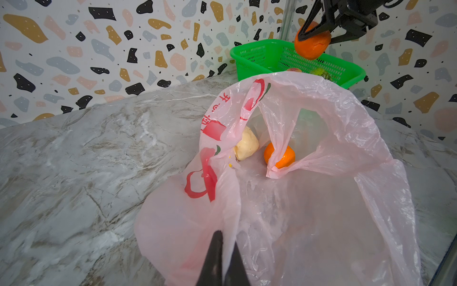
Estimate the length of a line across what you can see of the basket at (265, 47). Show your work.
Real size ≈ 37.5 cm
Edges: (233, 58), (361, 67)
Size in pixels = √((361 − 233)² + (67 − 58)²) = 128 px
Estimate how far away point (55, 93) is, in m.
0.45
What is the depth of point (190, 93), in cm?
54.8
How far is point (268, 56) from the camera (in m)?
0.66
